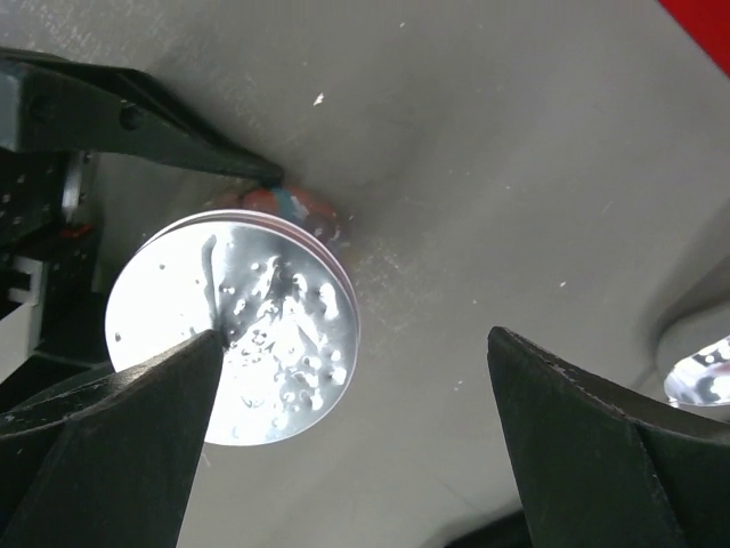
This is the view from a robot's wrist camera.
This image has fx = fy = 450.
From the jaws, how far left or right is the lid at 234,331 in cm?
3.9 centimetres left.
